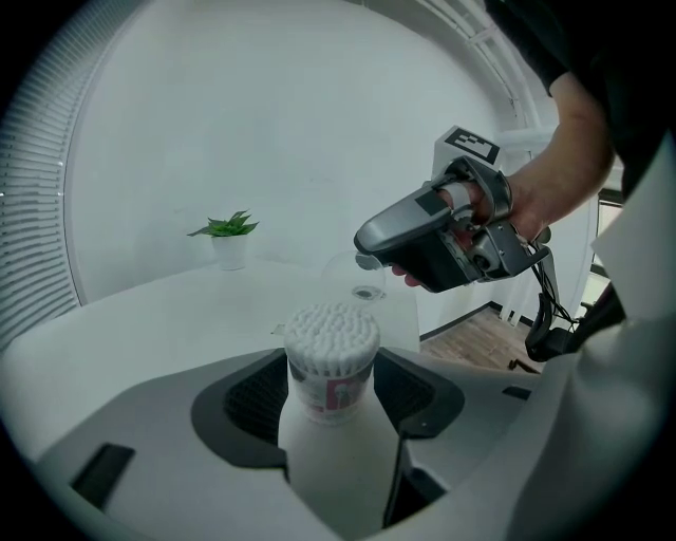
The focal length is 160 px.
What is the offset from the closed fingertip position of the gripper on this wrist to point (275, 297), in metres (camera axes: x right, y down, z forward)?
(-0.122, -0.003, 0.169)

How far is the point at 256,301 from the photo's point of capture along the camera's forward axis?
0.259 meters

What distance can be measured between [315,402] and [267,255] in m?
0.619

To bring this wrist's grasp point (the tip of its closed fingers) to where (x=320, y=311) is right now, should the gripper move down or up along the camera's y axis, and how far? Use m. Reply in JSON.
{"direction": "up", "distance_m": 0.030}

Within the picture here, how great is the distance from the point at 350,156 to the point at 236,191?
49.5 centimetres

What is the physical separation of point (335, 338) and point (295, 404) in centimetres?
9.2

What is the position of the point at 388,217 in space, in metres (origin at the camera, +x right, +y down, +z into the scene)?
(0.039, -0.041, 0.115)

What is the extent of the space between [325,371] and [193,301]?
316mm

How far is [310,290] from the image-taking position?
323 millimetres

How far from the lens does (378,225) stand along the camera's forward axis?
11.9 cm

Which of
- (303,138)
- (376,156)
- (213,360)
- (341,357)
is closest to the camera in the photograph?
(341,357)

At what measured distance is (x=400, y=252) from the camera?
0.146m

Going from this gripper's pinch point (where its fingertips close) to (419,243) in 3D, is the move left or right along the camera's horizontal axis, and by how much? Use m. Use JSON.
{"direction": "right", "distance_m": 0.067}

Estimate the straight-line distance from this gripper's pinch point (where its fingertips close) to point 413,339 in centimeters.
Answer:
12.5

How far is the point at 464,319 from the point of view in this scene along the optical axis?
1389 mm

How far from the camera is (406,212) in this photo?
11.0cm

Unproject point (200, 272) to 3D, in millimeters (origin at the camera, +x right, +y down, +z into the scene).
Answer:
(-418, 6, 399)

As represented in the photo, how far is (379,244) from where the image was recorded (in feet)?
0.398

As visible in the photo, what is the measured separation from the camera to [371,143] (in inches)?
24.54

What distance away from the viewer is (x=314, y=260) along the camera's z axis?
0.686 meters

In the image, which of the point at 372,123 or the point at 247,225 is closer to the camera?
the point at 247,225

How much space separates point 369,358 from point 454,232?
0.131 m

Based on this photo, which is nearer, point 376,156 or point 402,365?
point 402,365

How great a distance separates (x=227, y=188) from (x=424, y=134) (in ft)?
3.488

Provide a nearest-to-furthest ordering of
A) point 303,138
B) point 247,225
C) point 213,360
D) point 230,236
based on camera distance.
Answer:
point 213,360
point 230,236
point 247,225
point 303,138

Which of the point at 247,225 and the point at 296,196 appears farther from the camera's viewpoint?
the point at 296,196

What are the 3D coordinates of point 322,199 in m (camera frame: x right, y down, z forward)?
(-0.061, -0.297, 0.631)
